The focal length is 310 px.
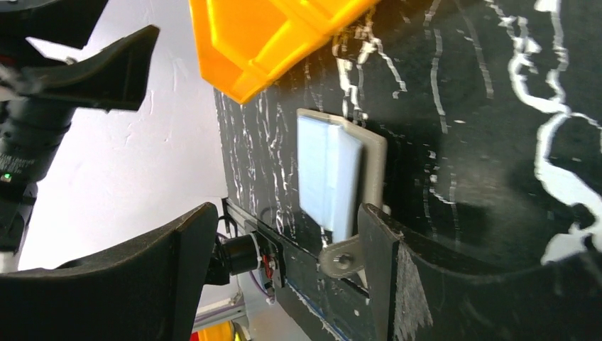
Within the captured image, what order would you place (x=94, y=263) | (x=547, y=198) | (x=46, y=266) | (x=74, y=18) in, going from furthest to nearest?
(x=46, y=266)
(x=74, y=18)
(x=547, y=198)
(x=94, y=263)

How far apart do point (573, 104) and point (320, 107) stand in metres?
0.195

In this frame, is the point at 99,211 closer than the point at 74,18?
No

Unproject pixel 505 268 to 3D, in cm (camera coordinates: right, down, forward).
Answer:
(9.7, 4.5, 14.5)

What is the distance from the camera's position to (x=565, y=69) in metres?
0.113

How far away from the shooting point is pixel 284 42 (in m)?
0.235

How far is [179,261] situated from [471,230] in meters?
0.141

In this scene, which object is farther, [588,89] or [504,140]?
[504,140]

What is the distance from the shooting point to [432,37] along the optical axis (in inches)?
6.42

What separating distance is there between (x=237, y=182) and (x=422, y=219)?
51.0cm

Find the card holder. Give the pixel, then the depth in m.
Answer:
(330, 171), 0.258 m

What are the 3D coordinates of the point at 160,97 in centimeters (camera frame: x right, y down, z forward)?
(-33.6, -18.1, 73.0)

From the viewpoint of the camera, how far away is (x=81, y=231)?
0.689 meters

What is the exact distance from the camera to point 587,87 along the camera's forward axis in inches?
4.26

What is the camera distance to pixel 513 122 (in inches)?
5.22

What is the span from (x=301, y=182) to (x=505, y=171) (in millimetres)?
198

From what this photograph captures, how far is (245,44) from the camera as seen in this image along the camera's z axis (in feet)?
0.934

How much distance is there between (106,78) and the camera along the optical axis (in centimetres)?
27.3
